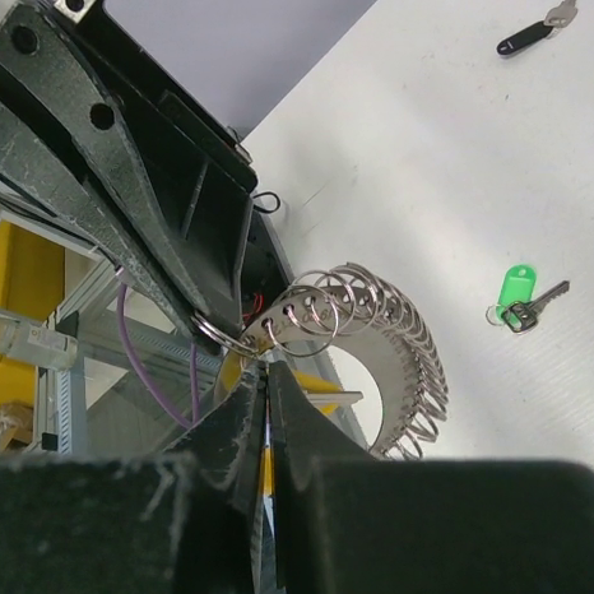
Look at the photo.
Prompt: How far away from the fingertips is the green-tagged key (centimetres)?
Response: 30.8 centimeters.

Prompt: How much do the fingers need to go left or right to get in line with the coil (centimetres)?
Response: Just about 2.7 centimeters right.

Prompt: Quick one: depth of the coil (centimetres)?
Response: It's roughly 16.8 centimeters from the lens.

